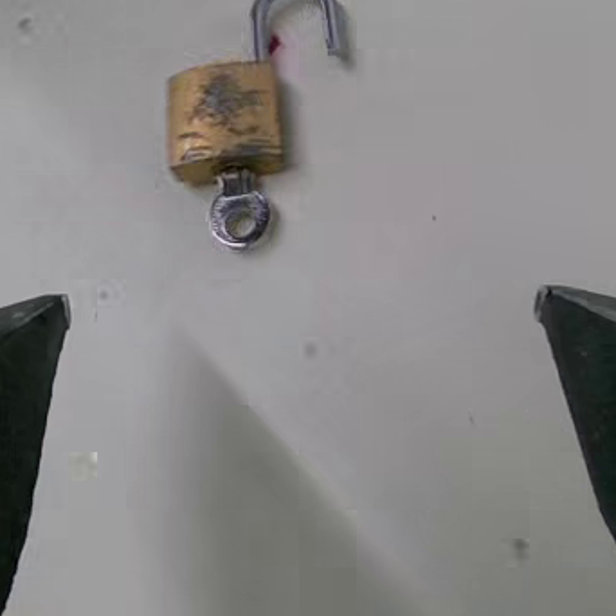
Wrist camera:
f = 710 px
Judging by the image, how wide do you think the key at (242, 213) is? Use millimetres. 12 millimetres
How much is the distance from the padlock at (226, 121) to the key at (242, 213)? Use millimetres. 19 millimetres
